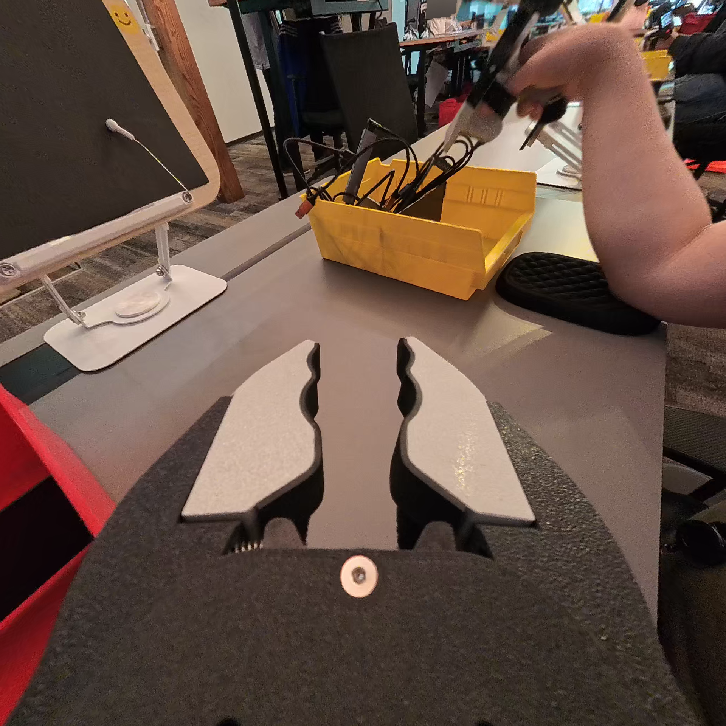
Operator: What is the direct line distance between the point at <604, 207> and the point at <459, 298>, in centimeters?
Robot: approx. 17.6 cm
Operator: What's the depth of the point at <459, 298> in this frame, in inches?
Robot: approx. 16.3 in
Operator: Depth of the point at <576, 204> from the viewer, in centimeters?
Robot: approx. 59.4 cm
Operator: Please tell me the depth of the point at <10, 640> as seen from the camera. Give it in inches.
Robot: approx. 8.0 in
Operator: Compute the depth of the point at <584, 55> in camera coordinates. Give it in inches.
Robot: approx. 12.6 in
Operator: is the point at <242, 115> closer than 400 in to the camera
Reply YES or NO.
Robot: YES
